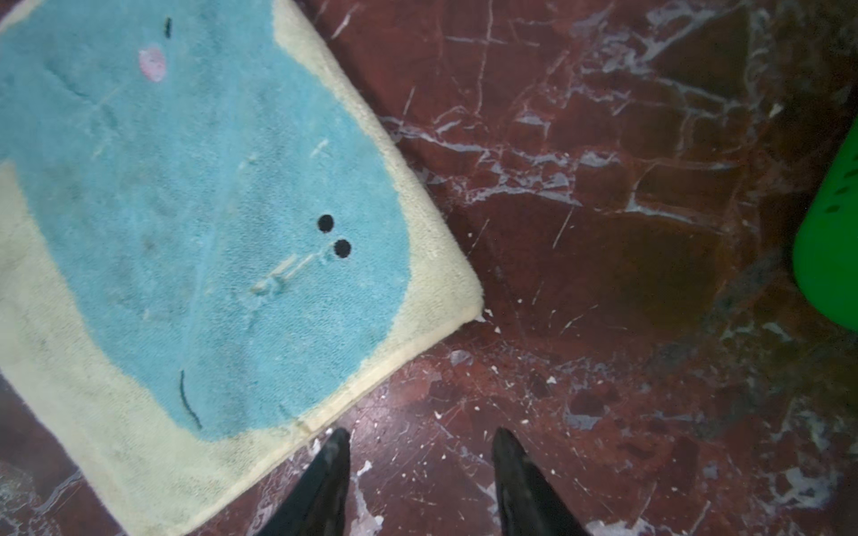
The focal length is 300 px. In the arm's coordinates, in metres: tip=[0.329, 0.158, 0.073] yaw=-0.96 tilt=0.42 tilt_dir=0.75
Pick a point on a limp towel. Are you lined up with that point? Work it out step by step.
Limp towel: pixel (233, 265)
Where the gripper would land: (422, 362)
Offset right in the picture ~ -0.097 m
Offset up in the picture ~ 0.050 m
Picture right, in the arm's axes = (cos(yaw), sin(yaw)) = (cos(-0.96), sin(-0.96)) = (0.574, -0.819)
Picture up, in the arm's axes = (-sin(yaw), cos(yaw)) = (0.819, 0.574)
Move = offset right * picture right + offset up * picture up = -0.097 * (0.574, -0.819) + 0.050 * (0.819, 0.574) = (-0.015, 0.108) m
Goal = tip + move = (0.329, 0.158) + (-0.015, 0.108) = (0.314, 0.266) m
Distance to move = sqrt((-0.015)**2 + 0.108**2) = 0.109 m
Lined up (within 0.02 m)? 0.109 >= 0.02, so no
